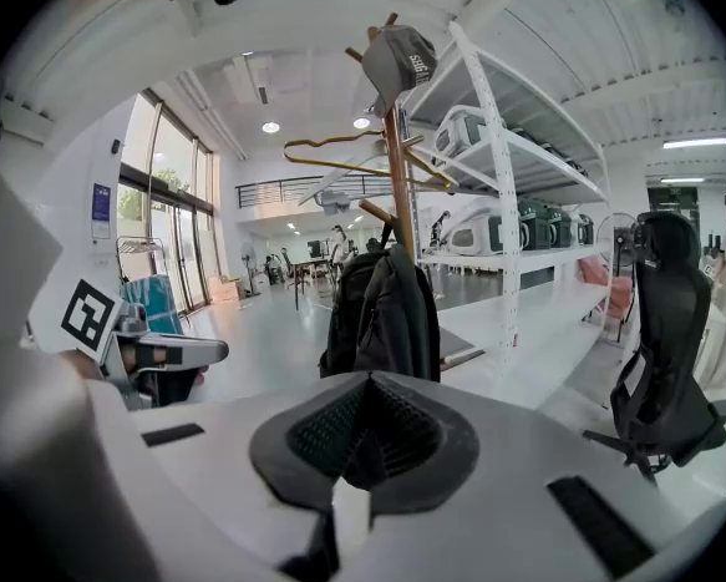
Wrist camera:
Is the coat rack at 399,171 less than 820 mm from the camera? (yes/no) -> yes
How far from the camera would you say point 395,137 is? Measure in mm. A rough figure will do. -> 319
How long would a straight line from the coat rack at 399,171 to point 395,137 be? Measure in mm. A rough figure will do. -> 78
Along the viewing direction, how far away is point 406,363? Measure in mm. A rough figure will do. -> 246
